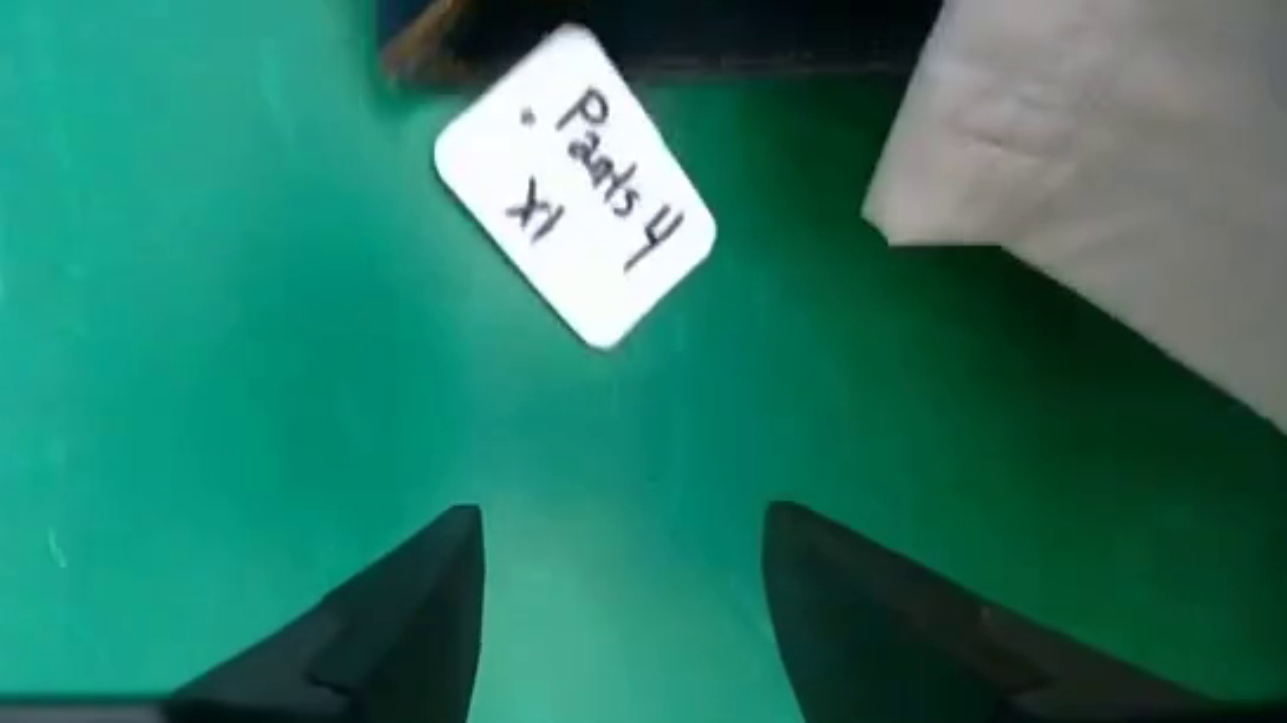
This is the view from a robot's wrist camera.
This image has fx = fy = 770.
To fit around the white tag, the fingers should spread 5.1 centimeters.
